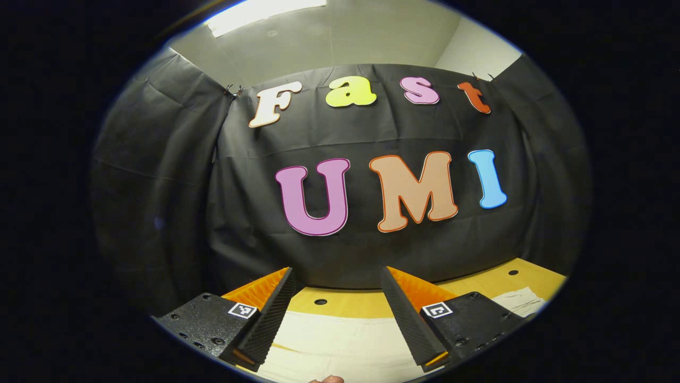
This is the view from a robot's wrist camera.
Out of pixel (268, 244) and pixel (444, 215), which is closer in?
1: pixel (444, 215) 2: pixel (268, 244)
1
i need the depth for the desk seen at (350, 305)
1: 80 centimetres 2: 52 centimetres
2
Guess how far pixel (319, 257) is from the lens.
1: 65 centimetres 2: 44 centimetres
1
